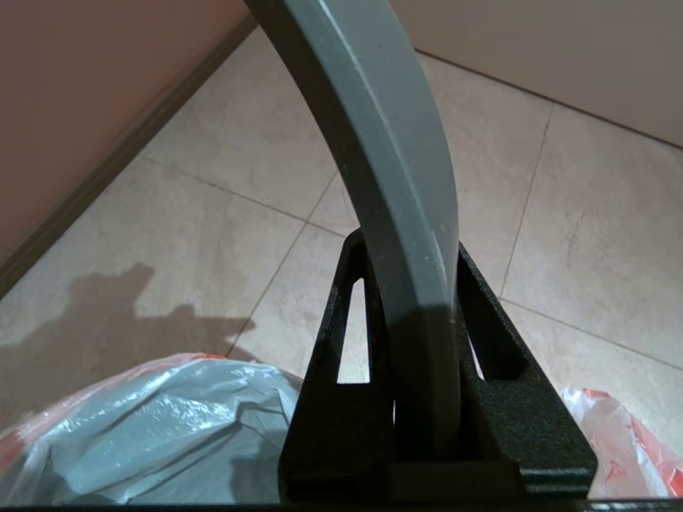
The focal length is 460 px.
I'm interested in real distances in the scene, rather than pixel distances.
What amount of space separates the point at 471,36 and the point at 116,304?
2.451ft

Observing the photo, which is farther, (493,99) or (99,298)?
(493,99)

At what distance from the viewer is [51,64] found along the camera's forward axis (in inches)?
22.98

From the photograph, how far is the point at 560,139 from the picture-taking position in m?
0.782

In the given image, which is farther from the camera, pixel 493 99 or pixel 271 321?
pixel 493 99

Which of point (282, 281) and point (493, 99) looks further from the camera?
point (493, 99)

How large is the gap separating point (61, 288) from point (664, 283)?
2.763 ft

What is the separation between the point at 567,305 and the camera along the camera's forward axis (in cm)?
60.5

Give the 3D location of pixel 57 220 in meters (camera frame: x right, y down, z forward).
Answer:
(-0.404, -0.051, 0.666)

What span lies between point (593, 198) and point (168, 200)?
66.9 centimetres

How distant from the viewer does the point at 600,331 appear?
585 mm

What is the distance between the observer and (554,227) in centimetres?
67.7

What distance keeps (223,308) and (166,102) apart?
0.406 metres

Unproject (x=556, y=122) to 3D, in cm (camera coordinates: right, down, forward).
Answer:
(39.1, -24.4, 80.5)

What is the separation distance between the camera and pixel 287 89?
0.834 metres

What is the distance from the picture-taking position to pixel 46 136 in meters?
0.616

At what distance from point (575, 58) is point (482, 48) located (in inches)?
6.58

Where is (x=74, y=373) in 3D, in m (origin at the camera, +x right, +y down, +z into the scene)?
(-0.325, 0.143, 0.568)

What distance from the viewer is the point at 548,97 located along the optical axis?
32.90 inches

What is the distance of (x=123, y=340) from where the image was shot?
587 millimetres

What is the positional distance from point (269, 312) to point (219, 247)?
13.2cm
